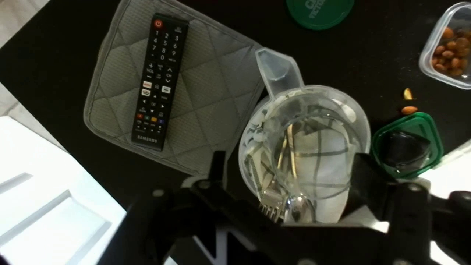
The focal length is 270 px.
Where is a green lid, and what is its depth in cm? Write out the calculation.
Pixel: (318, 14)
Opposite edges: (291, 15), (347, 15)
Size in the image = 347 - 291 = 56 px
Physical size ≈ 7.2 cm
Distance = focal length * physical size / size in the image = 270 * 7.2 / 56 = 34.7 cm
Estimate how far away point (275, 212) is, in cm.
29.7
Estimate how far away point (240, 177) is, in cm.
40.9
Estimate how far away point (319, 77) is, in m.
0.371
